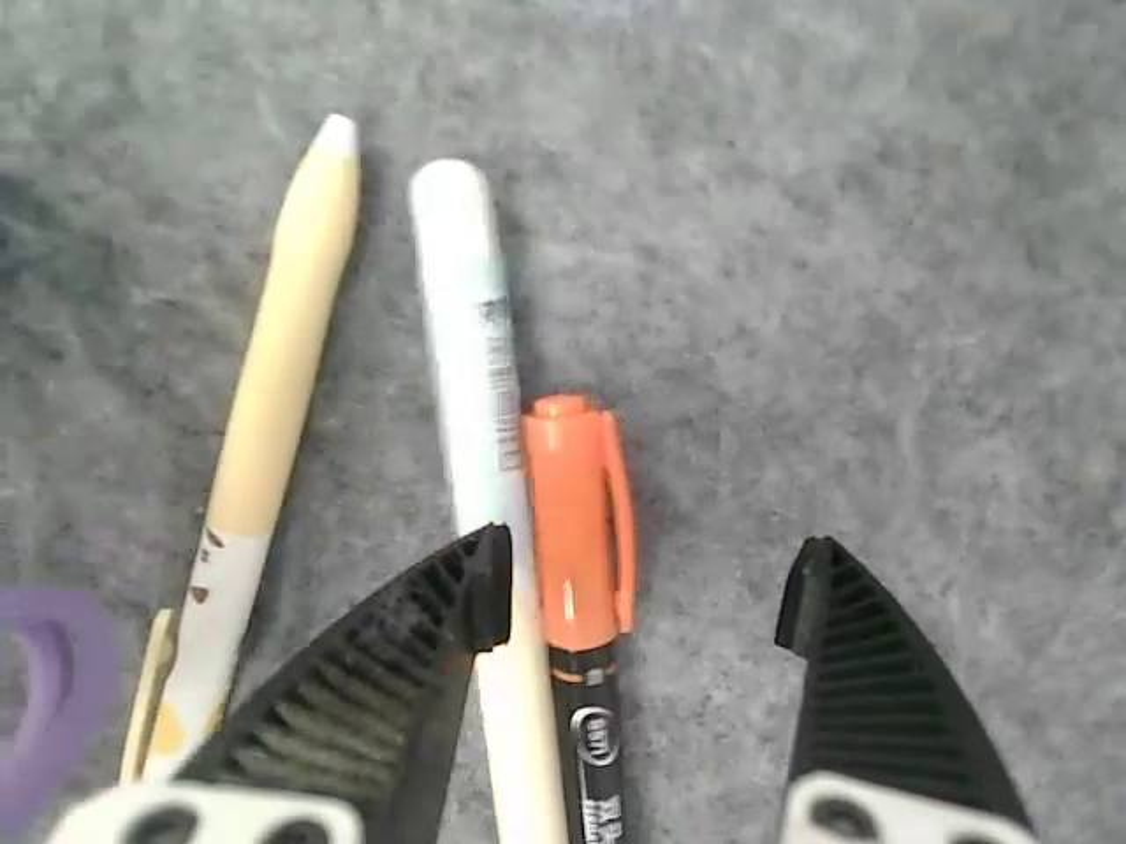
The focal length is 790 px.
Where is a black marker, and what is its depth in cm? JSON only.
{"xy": [592, 767], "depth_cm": 13.5}
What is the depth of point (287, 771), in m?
0.080
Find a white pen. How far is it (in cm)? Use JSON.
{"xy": [463, 334], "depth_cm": 12.8}
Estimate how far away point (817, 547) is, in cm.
11.9
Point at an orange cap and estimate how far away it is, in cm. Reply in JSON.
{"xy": [581, 509], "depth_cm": 12.8}
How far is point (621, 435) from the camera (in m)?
0.137
